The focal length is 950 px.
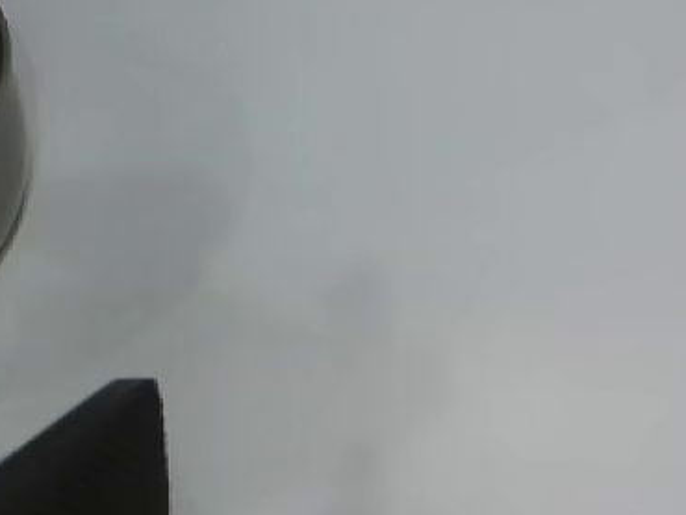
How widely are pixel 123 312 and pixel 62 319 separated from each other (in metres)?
0.024

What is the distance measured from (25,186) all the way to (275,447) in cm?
17.4

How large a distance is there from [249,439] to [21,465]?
0.268m

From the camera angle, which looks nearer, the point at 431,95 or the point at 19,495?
the point at 19,495

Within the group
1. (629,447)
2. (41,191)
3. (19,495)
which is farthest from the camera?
(41,191)

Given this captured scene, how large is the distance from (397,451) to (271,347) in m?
0.068

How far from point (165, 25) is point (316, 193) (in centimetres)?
15.1

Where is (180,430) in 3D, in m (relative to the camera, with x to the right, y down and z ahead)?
(-0.060, 0.064, 0.369)

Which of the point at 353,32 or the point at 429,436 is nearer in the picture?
the point at 429,436

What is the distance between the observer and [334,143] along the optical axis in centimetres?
45.5

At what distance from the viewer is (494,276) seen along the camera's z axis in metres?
0.400

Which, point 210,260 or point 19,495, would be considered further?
point 210,260

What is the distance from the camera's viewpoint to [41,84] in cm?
49.5

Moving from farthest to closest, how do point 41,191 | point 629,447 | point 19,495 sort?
point 41,191 → point 629,447 → point 19,495

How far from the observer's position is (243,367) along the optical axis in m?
0.384

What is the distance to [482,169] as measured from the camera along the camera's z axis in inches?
17.24

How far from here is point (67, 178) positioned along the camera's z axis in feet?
1.487

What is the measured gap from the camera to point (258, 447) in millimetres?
363

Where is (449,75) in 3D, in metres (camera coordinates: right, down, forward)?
(0.054, -0.093, 0.479)

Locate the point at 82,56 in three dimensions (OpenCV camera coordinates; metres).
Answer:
(-0.134, -0.105, 0.507)

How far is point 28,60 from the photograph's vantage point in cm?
50.7

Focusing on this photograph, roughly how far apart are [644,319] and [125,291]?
0.706 ft

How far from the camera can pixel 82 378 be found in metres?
0.387
